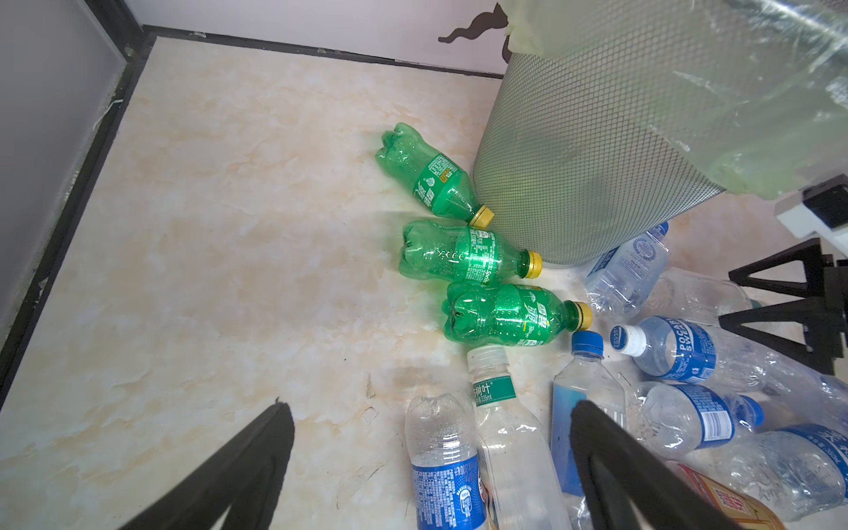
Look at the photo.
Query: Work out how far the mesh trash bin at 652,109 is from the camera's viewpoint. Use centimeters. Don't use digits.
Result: Eighteen centimetres.
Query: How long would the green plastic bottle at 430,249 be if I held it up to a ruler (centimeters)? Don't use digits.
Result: Sixteen centimetres.
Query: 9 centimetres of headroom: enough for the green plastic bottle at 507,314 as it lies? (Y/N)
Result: Y.
